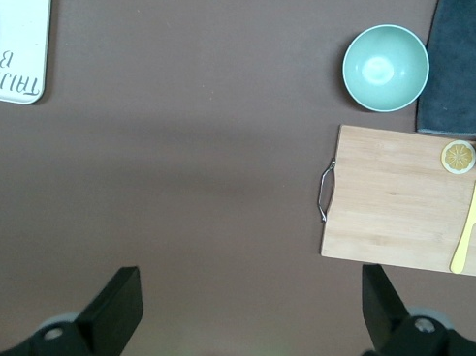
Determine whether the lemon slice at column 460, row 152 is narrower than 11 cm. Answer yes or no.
yes

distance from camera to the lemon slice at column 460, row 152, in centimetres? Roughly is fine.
63

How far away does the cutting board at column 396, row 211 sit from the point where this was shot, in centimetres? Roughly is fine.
65

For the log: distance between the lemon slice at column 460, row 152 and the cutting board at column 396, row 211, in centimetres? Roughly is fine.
15

